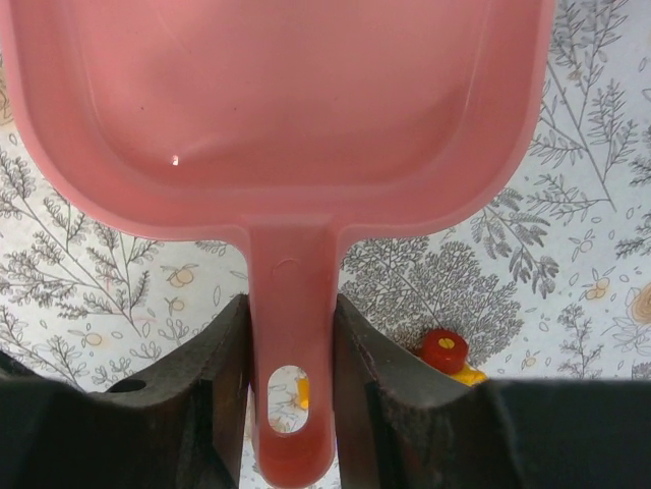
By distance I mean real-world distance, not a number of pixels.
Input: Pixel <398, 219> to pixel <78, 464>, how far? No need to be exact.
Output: Approximately 106 millimeters
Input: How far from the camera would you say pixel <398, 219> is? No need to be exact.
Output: Approximately 127 millimeters
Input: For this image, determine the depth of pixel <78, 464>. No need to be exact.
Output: Approximately 33 millimeters
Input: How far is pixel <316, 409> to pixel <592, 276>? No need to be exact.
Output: Approximately 232 millimeters
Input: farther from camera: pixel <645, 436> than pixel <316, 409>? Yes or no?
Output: No
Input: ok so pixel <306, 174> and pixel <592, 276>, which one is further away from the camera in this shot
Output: Pixel <592, 276>
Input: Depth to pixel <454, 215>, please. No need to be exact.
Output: Approximately 126 millimeters
